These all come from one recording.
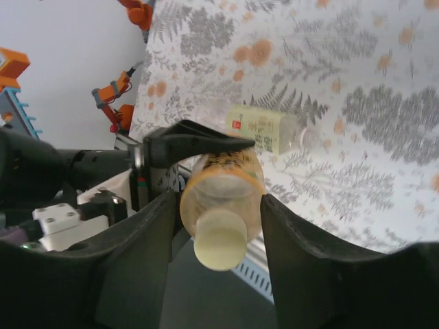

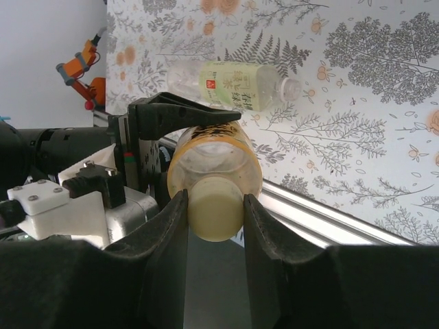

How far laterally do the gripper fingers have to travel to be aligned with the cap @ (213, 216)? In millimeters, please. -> 2 mm left.
